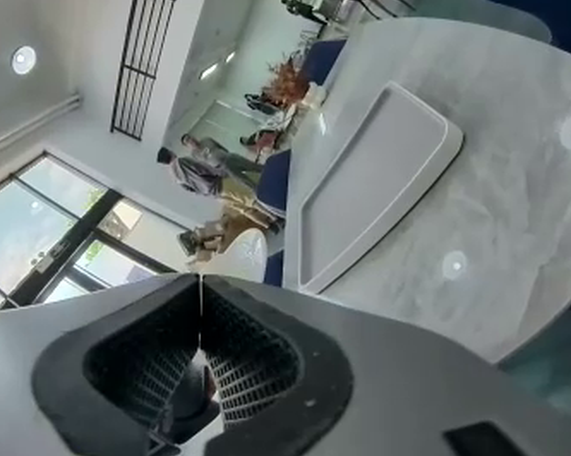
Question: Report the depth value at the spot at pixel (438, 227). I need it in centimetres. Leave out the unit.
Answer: 33.1

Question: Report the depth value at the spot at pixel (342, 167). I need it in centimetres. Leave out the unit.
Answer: 62.1

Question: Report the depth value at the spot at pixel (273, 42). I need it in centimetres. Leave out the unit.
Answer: 524.5

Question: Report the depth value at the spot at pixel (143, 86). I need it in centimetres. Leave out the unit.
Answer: 365.1

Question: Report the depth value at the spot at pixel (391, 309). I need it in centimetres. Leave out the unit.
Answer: 35.4

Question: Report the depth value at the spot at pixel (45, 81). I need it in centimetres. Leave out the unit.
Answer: 319.8

